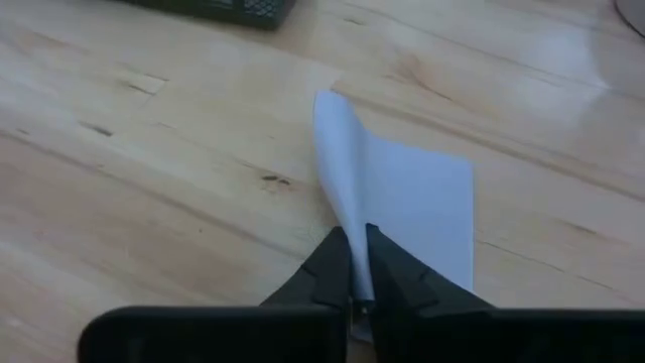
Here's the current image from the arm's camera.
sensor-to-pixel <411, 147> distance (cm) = 11.6
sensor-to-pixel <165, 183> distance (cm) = 9.7
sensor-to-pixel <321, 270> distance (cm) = 7.4
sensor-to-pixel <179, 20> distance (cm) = 13.6
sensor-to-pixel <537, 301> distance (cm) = 9.1
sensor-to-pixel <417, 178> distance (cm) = 11.2
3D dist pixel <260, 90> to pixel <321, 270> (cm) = 7.5
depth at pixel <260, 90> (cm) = 12.0
